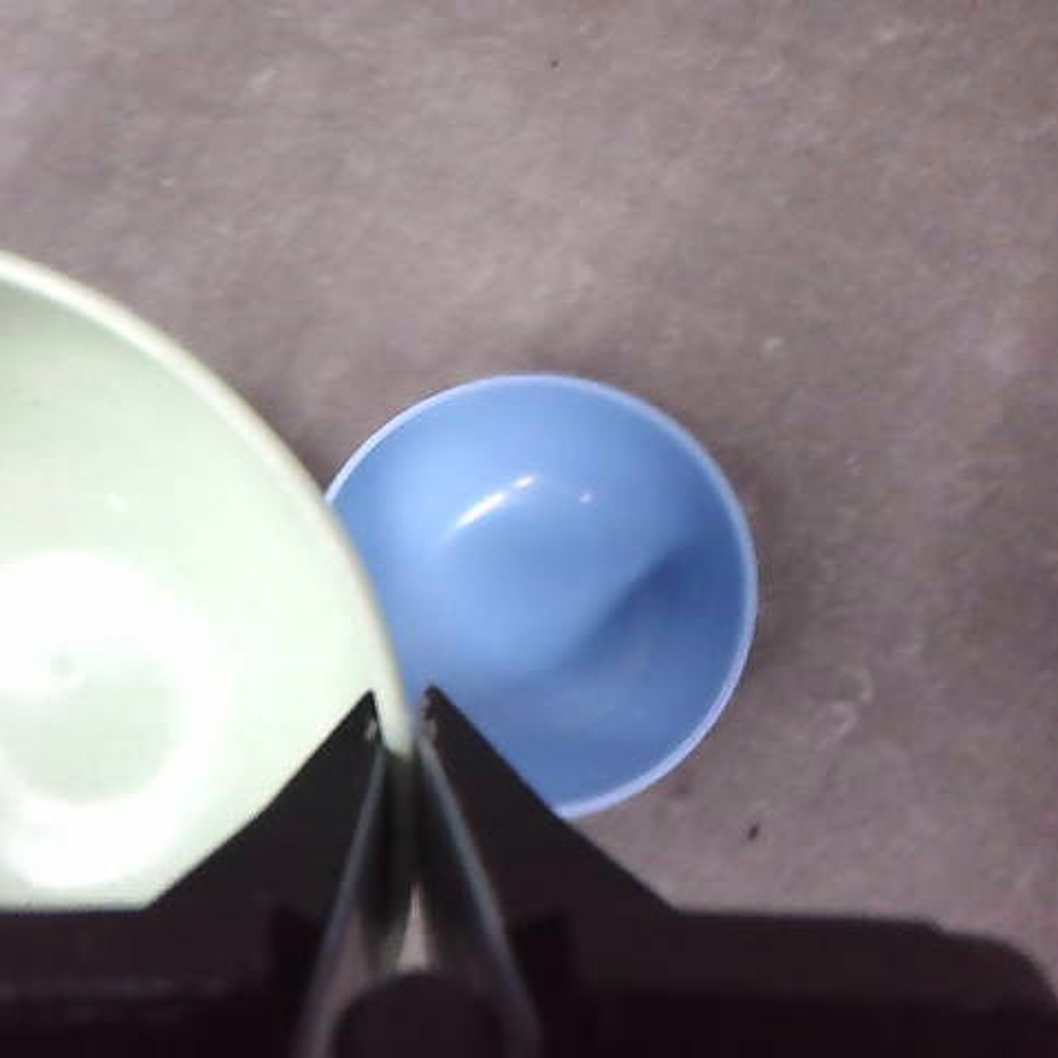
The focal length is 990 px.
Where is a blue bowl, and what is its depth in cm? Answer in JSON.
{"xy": [554, 541], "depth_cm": 34.5}
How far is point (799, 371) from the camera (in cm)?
35.1
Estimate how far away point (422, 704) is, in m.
0.127
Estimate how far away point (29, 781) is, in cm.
17.3
